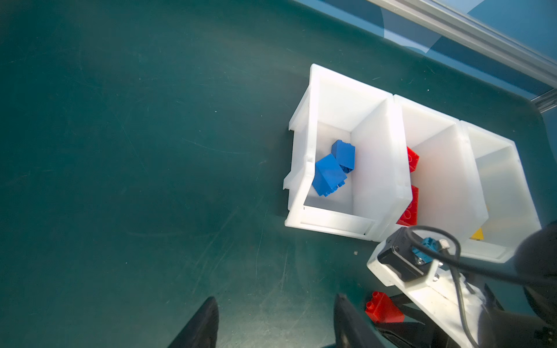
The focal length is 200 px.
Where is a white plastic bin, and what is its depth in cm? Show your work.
Location: (505, 222)
Edges: (500, 136), (501, 262)
Size in pixels = sqrt((501 - 500)**2 + (262 - 136)**2) = 126 px
Physical size ~ 18.5 cm
Distance = focal length * physical size / size in pixels = 200 * 18.5 / 126 = 29.4 cm
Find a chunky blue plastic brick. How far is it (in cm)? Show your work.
Location: (343, 150)
Edges: (337, 141), (354, 167)
Size in pixels = sqrt((354 - 337)**2 + (167 - 141)**2) = 31 px
Physical size ~ 4.5 cm
Distance = focal length * physical size / size in pixels = 200 * 4.5 / 31 = 29.0 cm
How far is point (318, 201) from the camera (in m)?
0.273
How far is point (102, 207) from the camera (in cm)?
20.3
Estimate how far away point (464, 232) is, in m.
0.255
